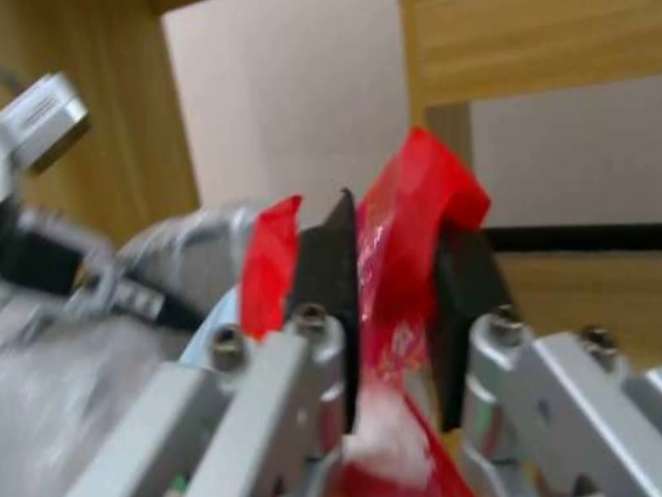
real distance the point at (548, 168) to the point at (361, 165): 43.7 cm
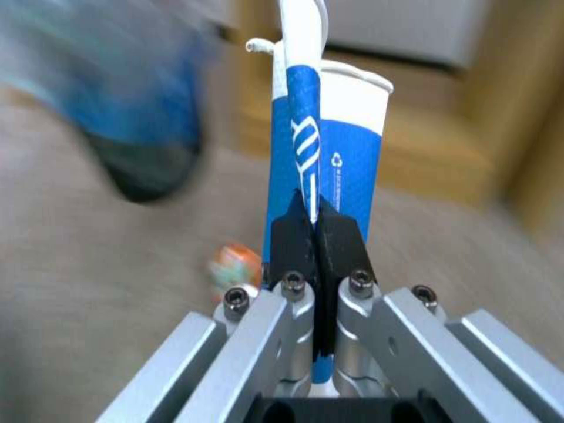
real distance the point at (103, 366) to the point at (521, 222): 77.7 cm
